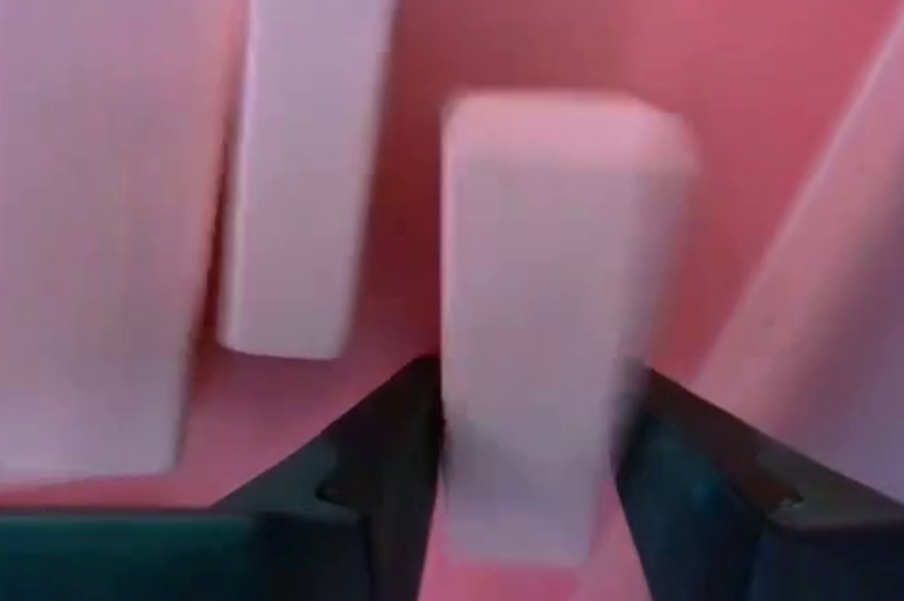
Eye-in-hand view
The gap between the jaw tips and the pink block near (554, 312) is about 3.0cm.
